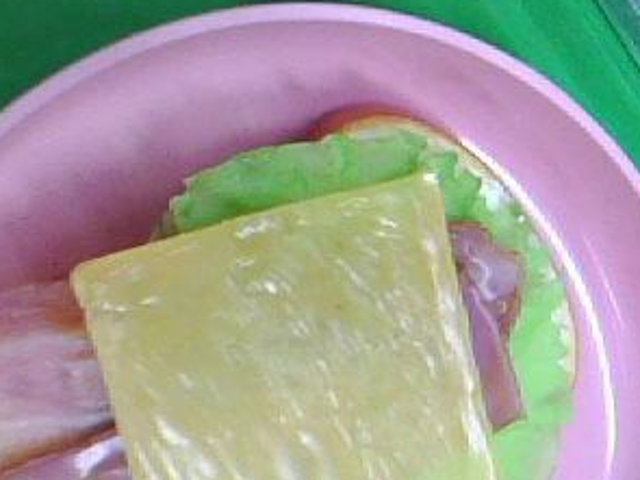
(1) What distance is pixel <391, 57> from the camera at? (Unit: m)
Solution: Approx. 0.246 m
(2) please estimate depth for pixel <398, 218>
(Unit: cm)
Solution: Approx. 23.6 cm
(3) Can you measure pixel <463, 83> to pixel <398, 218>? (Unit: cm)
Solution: Approx. 3.9 cm
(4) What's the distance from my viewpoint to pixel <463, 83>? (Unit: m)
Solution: Approx. 0.251 m
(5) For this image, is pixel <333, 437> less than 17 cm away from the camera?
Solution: No
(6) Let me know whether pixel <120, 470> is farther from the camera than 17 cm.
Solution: Yes
